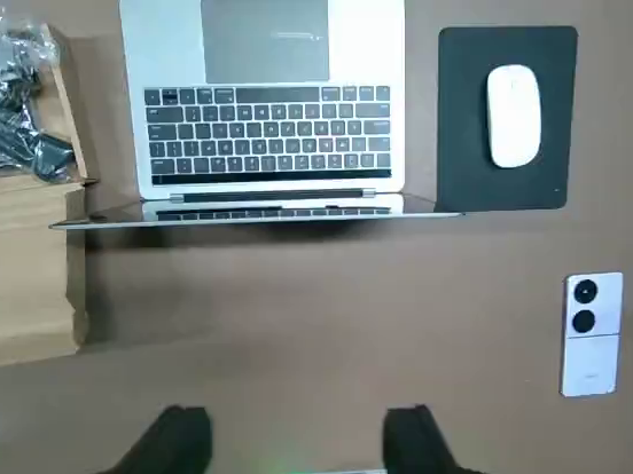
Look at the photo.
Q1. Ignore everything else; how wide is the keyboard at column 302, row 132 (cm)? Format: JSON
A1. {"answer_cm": 10.1}

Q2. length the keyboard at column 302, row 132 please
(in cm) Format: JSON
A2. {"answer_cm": 27.3}

